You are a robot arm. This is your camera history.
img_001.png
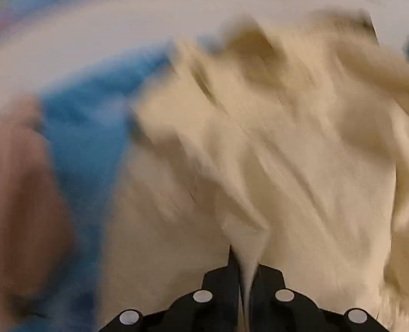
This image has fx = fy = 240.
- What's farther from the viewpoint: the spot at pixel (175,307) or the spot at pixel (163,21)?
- The spot at pixel (163,21)
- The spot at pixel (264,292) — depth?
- 0.071 metres
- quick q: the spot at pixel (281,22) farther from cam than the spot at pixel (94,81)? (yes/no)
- Yes
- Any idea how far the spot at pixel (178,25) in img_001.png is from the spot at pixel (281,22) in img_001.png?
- 0.166 metres
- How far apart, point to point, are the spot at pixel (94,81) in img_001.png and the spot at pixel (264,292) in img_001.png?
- 0.293 metres
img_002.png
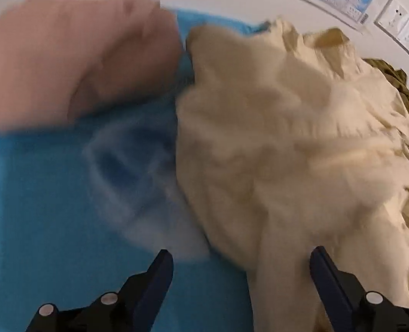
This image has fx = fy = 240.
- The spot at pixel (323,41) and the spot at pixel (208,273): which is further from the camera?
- The spot at pixel (323,41)
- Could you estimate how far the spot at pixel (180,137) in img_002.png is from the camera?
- 0.175 metres
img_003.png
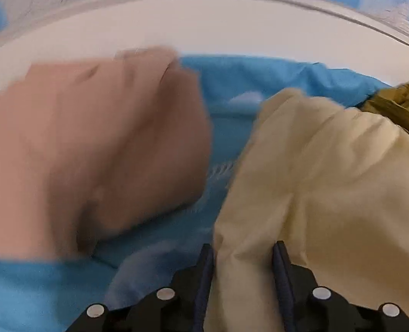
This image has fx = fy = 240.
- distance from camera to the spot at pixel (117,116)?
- 0.154 metres
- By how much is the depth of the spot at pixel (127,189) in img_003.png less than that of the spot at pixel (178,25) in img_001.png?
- 0.123 metres
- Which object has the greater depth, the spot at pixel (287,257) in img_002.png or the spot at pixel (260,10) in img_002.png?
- The spot at pixel (260,10) in img_002.png
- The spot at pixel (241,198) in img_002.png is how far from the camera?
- 0.142 metres
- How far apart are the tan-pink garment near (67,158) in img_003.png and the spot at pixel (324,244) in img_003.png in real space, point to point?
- 0.165 metres
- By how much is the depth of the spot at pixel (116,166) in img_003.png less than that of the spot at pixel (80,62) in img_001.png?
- 0.098 metres
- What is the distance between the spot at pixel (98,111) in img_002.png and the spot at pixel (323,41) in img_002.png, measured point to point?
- 0.393 metres
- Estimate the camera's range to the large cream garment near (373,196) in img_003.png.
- 0.120 metres
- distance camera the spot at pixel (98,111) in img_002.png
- 0.192 metres
